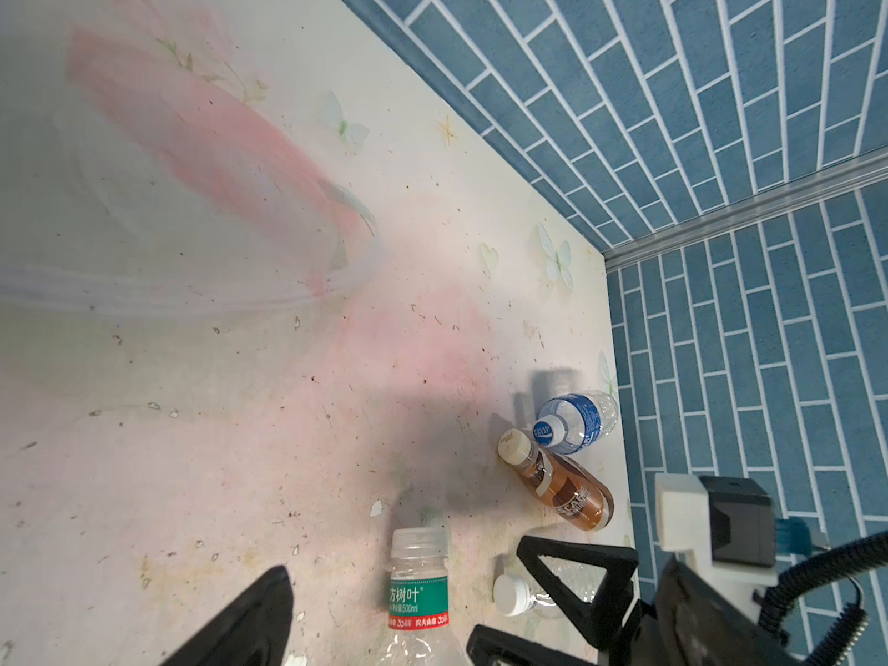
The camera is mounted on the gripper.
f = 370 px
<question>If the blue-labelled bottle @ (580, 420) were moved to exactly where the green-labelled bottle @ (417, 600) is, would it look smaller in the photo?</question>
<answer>No</answer>
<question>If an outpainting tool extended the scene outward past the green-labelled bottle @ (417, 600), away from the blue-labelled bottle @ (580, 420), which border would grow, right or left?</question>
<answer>Left</answer>
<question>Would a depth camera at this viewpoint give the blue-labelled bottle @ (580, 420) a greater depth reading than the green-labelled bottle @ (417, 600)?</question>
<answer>Yes</answer>
